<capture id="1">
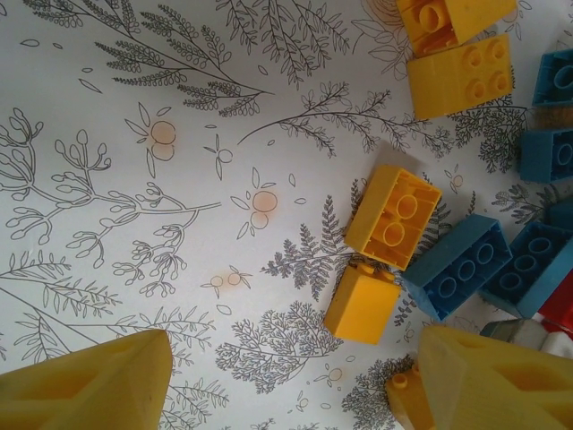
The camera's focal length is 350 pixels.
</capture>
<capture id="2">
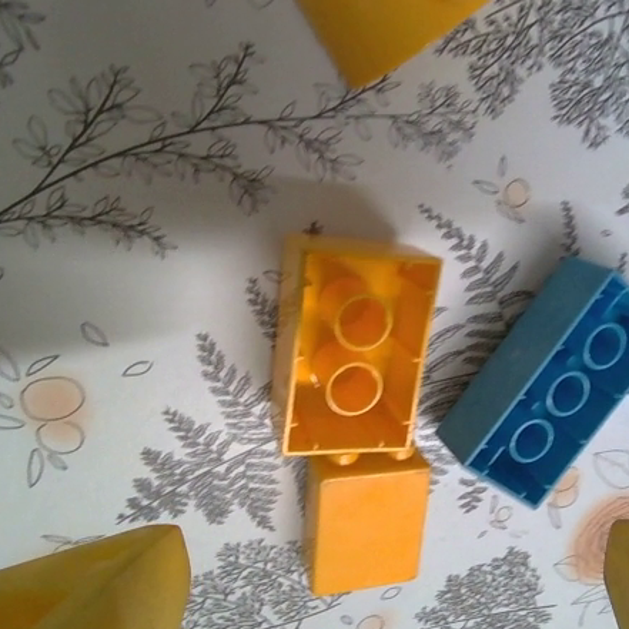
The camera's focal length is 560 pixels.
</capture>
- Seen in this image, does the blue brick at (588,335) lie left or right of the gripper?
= right
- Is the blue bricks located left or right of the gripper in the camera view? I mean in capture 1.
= right
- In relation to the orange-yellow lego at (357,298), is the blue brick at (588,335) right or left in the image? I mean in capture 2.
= right
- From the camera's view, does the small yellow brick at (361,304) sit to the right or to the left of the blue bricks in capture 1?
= left
